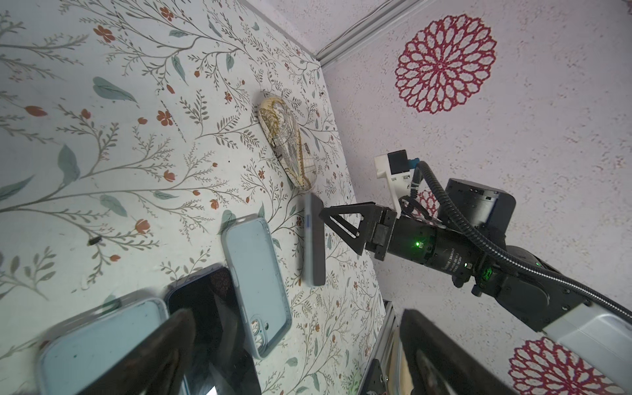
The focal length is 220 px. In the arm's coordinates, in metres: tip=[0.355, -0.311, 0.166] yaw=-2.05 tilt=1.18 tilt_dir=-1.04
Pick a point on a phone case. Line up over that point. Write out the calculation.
Phone case: at (247, 239)
Spot straight below the gripper: (150, 313)
Gap right in the picture ≈ 0.090 m
Gap up in the picture ≈ 0.077 m
Picture right, in the arm's axes = (cos(yaw), sin(yaw)) = (cos(-2.05), sin(-2.05)) = (-0.461, -0.887)
Picture up, in the arm's axes = (-sin(yaw), cos(yaw)) = (0.887, -0.461)
Move = gap right · picture right + gap up · picture up = 0.090 · (-0.461, -0.887) + 0.077 · (0.887, -0.461) = (0.027, -0.115) m
Target = tip + move = (0.355, -0.311) + (0.027, -0.115) = (0.382, -0.426) m
Distance to move = √(0.027² + (-0.115)²) = 0.118 m
Lined up already (within 0.02 m)? 0.118 ≥ 0.02, so no
